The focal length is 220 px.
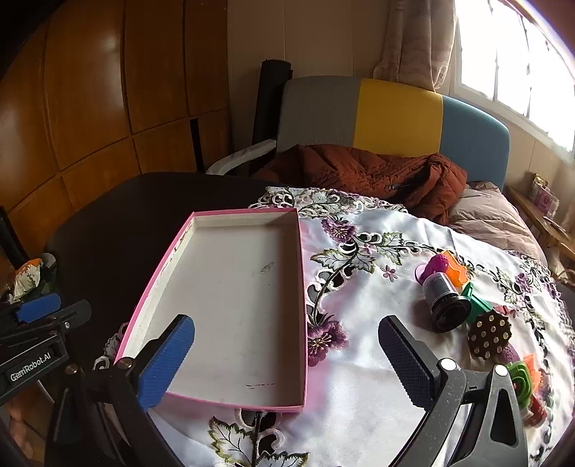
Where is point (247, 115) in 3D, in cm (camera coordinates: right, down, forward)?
(-26.0, -91.6, 126.8)

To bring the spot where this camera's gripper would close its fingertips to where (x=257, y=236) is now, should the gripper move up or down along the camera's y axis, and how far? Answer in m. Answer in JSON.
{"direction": "up", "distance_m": 0.060}

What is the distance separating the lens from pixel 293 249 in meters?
0.326

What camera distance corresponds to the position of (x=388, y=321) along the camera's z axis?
98mm

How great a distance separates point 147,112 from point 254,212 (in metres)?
0.931

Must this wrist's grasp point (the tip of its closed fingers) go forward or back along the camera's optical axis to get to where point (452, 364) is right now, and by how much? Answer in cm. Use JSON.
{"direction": "back", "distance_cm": 7.1}

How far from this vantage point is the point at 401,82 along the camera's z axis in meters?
0.708

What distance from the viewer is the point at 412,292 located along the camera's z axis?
0.264m

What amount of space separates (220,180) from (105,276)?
389 millimetres

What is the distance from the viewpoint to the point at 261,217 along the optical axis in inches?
14.68

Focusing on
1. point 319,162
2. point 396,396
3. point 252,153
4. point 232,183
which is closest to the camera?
point 396,396

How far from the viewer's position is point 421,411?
0.471 feet

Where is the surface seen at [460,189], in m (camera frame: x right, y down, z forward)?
(0.578, -0.205, 0.541)

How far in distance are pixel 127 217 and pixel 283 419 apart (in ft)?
1.782

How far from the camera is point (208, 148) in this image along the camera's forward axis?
3.934 ft

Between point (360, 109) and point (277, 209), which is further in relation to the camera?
point (360, 109)

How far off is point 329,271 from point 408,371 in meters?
0.232

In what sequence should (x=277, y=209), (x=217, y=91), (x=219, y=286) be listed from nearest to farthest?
1. (x=219, y=286)
2. (x=277, y=209)
3. (x=217, y=91)

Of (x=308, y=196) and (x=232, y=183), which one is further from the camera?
(x=232, y=183)

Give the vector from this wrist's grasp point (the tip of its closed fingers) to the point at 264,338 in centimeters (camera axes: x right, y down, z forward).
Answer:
(-2.3, 5.4, 8.8)

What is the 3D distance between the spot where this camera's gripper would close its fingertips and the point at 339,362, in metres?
0.110

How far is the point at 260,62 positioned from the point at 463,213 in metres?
1.372

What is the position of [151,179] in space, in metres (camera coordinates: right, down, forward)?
(-0.477, -0.255, 0.649)

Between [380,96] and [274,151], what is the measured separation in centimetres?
58.4

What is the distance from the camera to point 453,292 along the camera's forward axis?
0.203 meters

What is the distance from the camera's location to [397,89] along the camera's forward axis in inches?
26.25

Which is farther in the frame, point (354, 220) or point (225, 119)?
point (225, 119)
